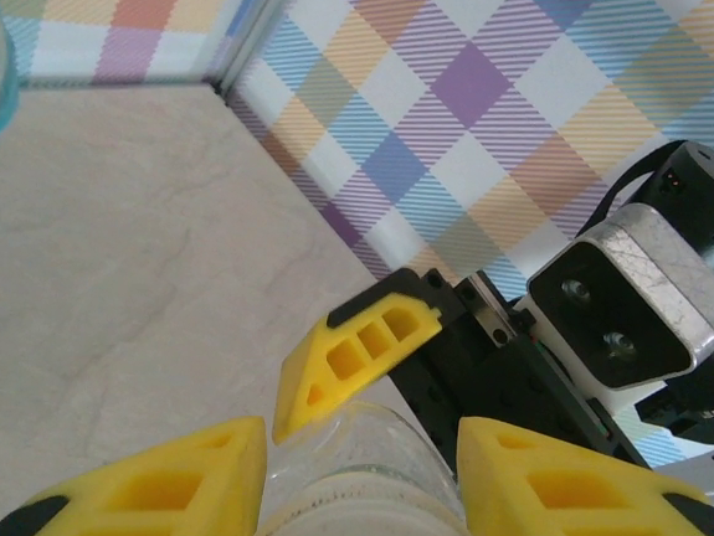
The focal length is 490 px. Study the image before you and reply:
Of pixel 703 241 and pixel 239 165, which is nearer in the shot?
pixel 703 241

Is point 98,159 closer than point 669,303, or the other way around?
point 669,303

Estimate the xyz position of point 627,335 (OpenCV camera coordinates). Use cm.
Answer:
(7.9, 2.0, 14.1)

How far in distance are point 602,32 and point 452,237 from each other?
1.137 feet

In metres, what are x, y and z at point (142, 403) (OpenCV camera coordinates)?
(-0.198, 0.125, 0.451)

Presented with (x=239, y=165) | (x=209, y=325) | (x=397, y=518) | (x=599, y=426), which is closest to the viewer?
(x=397, y=518)

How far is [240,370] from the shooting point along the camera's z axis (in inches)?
21.16

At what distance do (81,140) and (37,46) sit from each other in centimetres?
12.2

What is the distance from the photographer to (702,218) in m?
0.180

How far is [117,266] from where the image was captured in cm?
51.9

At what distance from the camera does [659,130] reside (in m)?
0.605

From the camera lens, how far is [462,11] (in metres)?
0.670

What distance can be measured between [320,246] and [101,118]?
346 millimetres

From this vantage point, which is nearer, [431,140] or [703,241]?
[703,241]

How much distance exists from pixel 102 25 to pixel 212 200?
0.857ft

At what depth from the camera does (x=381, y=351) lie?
160mm

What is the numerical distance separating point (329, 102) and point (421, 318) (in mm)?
717

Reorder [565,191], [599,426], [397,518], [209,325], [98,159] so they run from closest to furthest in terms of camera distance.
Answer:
[397,518], [599,426], [209,325], [98,159], [565,191]

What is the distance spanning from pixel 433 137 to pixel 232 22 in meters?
0.383

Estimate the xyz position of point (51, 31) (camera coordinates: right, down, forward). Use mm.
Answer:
(-366, -284, 575)

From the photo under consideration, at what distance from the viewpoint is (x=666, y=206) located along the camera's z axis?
18.9 cm

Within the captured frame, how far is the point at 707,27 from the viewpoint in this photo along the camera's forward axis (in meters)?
0.551

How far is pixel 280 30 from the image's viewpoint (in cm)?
81.3
